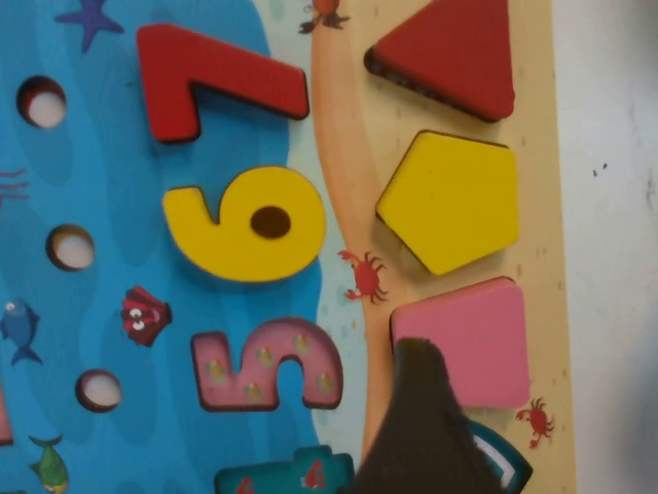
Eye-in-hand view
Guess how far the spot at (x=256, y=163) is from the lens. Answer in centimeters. 15.8 centimeters
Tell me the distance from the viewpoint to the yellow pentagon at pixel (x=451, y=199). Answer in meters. 0.153 meters
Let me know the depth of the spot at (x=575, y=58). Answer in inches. 6.1 inches
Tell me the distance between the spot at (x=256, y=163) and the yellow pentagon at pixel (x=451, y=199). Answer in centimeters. 5.0 centimeters
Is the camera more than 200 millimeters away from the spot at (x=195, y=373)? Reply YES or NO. NO
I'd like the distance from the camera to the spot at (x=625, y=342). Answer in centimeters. 17.0 centimeters
